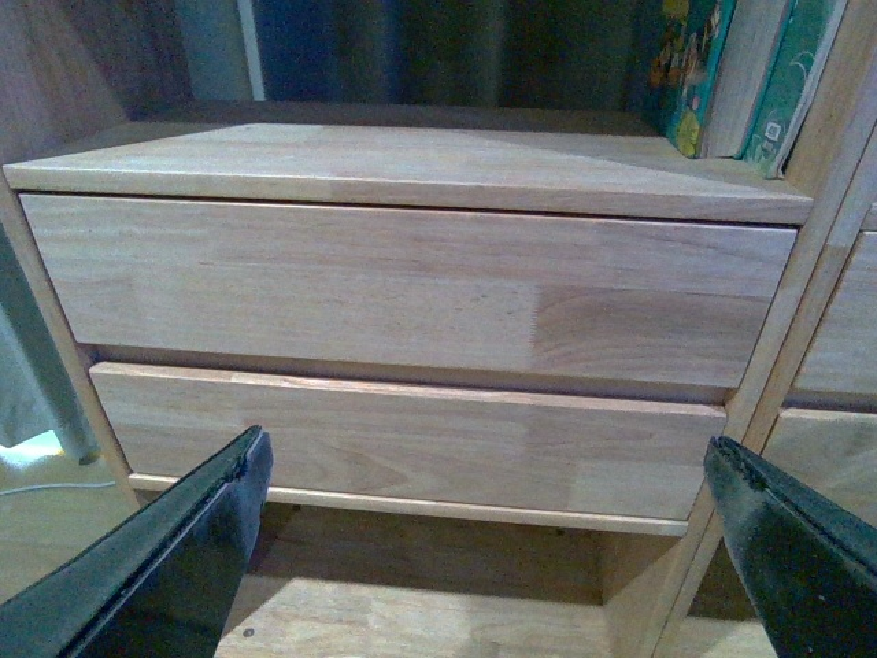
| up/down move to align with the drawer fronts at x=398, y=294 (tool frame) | Down by 0.11 metres. |
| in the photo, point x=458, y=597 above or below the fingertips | Below. |
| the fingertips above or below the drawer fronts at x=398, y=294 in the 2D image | Below. |
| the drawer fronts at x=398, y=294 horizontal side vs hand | Left. |
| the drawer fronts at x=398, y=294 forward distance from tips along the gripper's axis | 0.29 metres. |
